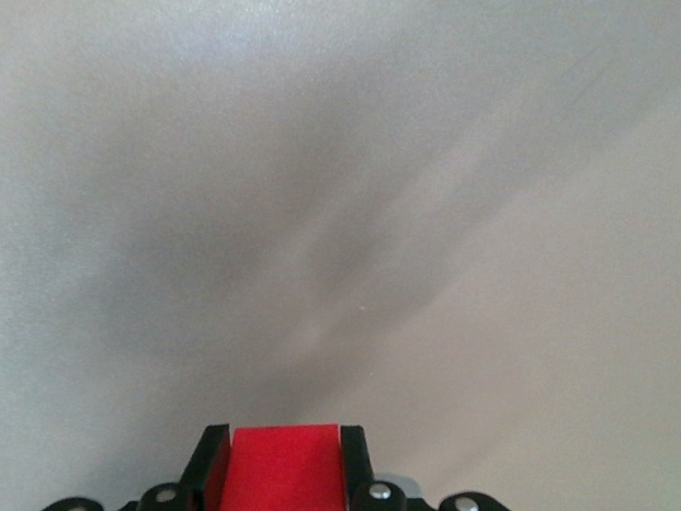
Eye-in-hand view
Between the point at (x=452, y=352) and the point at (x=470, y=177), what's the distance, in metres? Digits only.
0.087
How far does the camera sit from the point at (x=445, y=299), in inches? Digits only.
9.0
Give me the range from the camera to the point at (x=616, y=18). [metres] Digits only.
0.194
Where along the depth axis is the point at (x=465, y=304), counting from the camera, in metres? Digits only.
0.233
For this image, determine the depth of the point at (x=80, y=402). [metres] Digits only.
0.215
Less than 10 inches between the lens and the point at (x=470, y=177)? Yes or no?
Yes
